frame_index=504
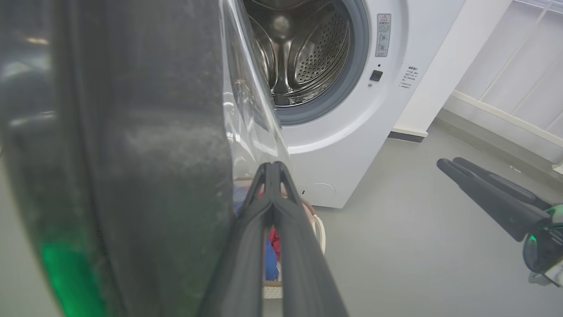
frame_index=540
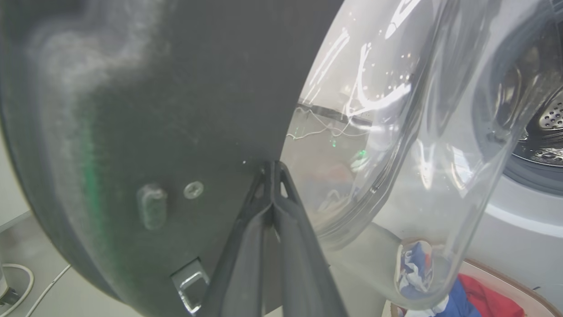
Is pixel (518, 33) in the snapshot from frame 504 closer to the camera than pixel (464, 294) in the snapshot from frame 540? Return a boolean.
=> false
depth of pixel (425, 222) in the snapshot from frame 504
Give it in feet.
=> 3 feet
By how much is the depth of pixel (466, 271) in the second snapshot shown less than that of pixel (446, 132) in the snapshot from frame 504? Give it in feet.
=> 4 feet
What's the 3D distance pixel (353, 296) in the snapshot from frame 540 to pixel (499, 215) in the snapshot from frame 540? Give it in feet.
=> 1 foot
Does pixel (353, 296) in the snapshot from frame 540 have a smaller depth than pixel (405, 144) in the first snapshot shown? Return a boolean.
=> true
